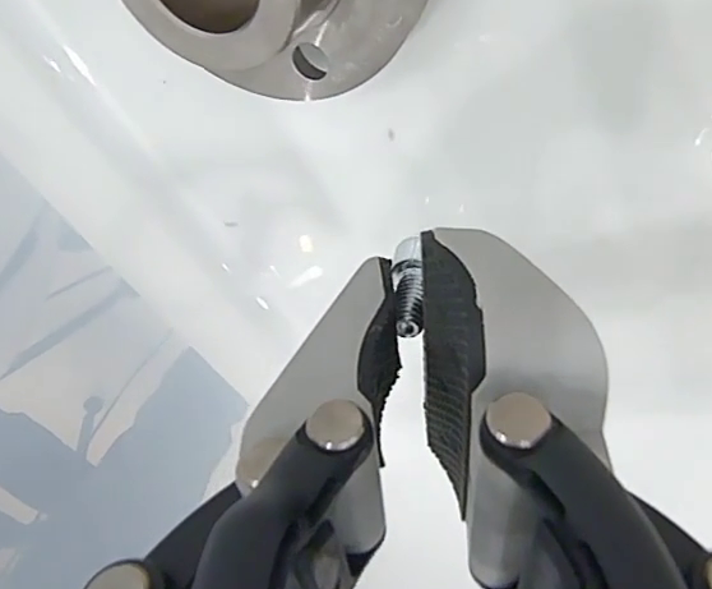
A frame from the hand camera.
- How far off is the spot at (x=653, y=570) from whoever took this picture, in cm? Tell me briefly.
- In this image, the depth of the spot at (x=653, y=570) is roughly 6.5 cm.
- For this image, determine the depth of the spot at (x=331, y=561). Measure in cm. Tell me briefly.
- The distance from the camera to the spot at (x=331, y=561) is 8.5 cm.
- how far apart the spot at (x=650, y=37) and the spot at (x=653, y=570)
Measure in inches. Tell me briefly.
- The distance separating the spot at (x=650, y=37) and the spot at (x=653, y=570) is roughly 3.1 in.
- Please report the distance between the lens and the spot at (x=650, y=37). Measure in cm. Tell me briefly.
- The spot at (x=650, y=37) sits 9.2 cm from the camera.
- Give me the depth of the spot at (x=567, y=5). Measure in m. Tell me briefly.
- The z-distance from the camera to the spot at (x=567, y=5) is 0.093 m.
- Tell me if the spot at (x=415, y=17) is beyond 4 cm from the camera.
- Yep.
